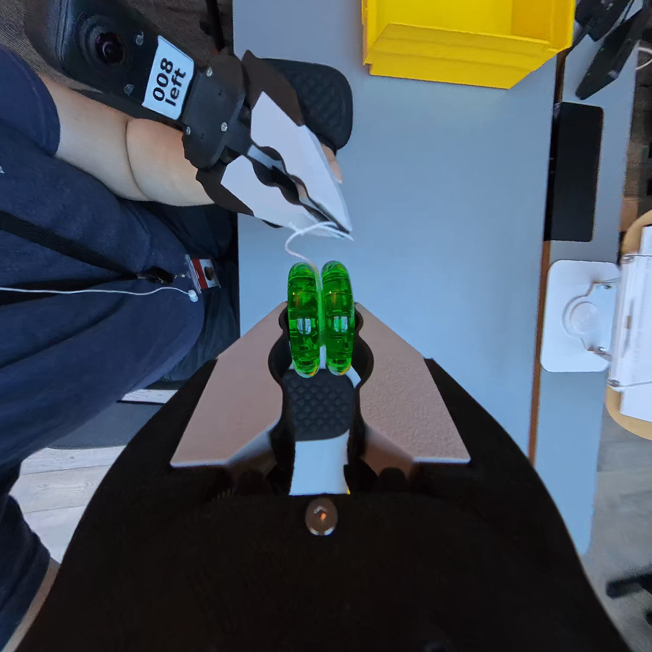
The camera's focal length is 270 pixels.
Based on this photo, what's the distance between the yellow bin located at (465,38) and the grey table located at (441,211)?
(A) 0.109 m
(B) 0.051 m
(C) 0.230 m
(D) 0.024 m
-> C
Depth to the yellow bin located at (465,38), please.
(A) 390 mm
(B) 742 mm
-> A
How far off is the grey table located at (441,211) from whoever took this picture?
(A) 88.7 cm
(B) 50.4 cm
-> B
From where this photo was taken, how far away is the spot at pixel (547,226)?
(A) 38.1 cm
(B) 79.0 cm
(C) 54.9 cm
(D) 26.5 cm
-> C
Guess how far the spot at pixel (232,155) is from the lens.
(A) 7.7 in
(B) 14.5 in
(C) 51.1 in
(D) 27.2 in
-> A
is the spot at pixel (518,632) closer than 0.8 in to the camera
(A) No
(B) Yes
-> A
